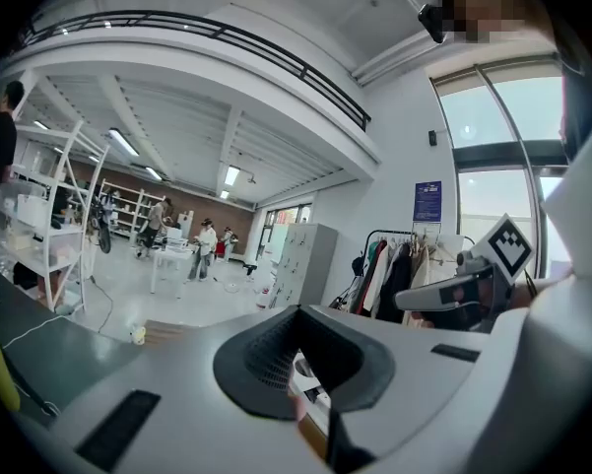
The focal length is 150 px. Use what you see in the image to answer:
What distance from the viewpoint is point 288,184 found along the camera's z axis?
3.63 metres

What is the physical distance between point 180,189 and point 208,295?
4364 millimetres

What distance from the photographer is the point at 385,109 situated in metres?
1.85

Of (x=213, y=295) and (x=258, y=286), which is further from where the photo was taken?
(x=258, y=286)

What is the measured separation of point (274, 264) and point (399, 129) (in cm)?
387.3

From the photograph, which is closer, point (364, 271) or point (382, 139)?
point (364, 271)

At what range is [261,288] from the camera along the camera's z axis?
3604 mm

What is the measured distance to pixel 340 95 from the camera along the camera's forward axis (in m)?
1.75

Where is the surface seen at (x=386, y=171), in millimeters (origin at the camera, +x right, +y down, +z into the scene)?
(1267, -900, 1783)

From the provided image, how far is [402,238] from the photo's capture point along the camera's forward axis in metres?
1.28

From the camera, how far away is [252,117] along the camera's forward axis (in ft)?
5.18

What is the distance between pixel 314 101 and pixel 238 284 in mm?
4166

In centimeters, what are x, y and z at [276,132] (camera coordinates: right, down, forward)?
(-28.1, -148.6, 183.5)

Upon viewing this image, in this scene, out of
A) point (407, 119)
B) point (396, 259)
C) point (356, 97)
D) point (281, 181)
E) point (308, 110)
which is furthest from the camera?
point (281, 181)

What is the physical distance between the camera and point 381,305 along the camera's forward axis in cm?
110.1

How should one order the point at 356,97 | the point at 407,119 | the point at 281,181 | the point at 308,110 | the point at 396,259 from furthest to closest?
1. the point at 281,181
2. the point at 356,97
3. the point at 407,119
4. the point at 308,110
5. the point at 396,259

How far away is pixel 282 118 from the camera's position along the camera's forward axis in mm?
1250

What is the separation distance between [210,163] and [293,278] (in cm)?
332.1

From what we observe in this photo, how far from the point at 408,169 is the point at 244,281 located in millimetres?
4556

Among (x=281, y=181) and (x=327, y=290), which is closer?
(x=327, y=290)

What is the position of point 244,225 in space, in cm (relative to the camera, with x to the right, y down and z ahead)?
(-196.2, -44.8, 550.9)

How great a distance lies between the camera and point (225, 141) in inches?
72.90

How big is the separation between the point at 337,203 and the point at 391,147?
1242mm
